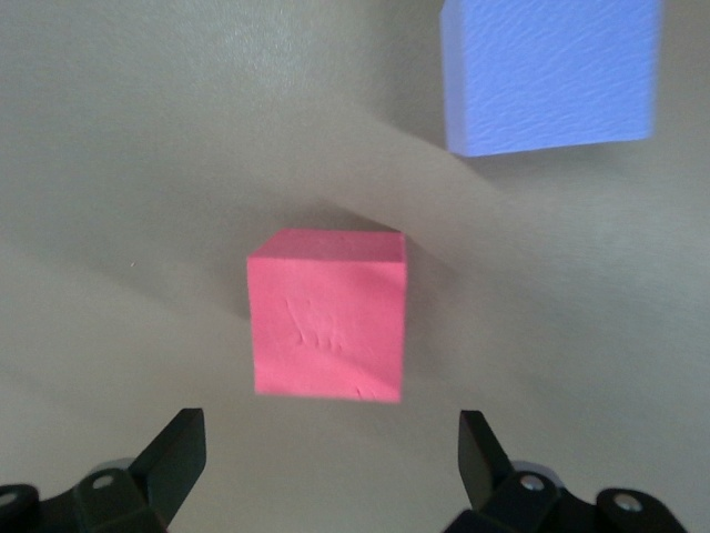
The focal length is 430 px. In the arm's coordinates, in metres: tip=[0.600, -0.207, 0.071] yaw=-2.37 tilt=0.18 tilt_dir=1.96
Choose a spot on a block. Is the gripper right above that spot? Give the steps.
Block: pixel (326, 289)
Where the gripper would land: (349, 348)
Offset right in the image ≈ -0.002 m
Offset up in the image ≈ 0.052 m
Image right, in the arm's axes = (cos(yaw), sin(yaw)) = (cos(-2.37), sin(-2.37)) = (-0.717, -0.697)
Image up, in the arm's axes = (-sin(yaw), cos(yaw)) = (0.697, -0.717)
Move = offset right * image right + offset up * image up = -0.002 * (-0.717, -0.697) + 0.052 * (0.697, -0.717) = (0.038, -0.036) m
Target = tip + move = (0.600, -0.207) + (0.038, -0.036) = (0.638, -0.243) m
Length of the move = sqrt(0.038^2 + (-0.036)^2) = 0.052 m
Lined up (within 0.02 m)? 0.052 >= 0.02, so no
